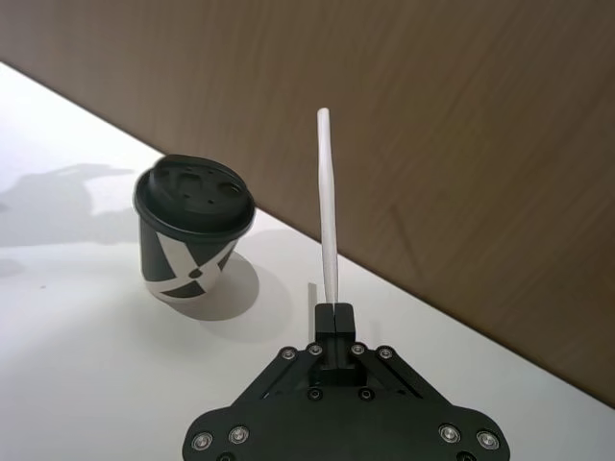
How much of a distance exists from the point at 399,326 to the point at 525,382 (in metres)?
0.148

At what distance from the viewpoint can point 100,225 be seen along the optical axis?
347 mm

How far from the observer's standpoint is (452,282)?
0.437m

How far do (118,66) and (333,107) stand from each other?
9.59 inches

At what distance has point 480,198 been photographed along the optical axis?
37.0 cm

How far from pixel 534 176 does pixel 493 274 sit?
121 mm

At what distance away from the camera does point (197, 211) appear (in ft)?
0.827

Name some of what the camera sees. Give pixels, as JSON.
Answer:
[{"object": "straw", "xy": [327, 206]}]

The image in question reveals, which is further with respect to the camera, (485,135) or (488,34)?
(485,135)

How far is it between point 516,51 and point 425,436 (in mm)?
307

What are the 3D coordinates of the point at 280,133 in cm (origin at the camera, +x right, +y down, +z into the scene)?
(-3.1, -10.2, 39.8)

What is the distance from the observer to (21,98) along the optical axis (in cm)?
44.0

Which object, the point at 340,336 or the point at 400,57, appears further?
the point at 400,57

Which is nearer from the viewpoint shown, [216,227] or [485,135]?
[216,227]

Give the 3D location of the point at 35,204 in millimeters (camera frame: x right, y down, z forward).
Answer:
(-249, -24, 339)

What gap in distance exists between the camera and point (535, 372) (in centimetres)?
41.1

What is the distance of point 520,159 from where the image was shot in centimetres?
34.0

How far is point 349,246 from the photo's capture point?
0.452 m
